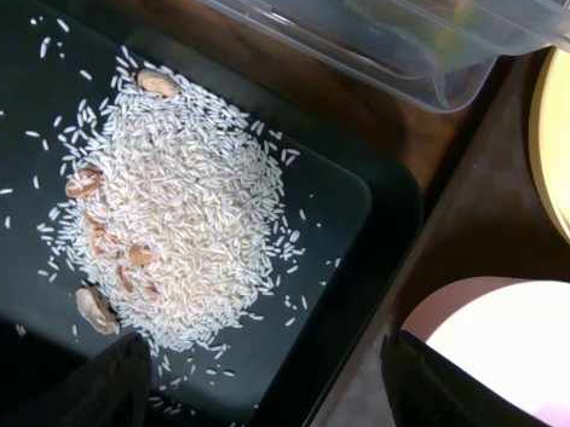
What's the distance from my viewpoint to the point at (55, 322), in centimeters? 20.3 cm
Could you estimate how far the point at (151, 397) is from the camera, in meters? 0.214 m
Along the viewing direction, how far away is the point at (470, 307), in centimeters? 17.5 cm
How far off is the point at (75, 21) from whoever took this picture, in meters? 0.184 m
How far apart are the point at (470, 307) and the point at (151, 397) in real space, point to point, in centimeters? 17.1 cm
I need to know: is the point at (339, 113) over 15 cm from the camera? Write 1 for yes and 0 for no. 1
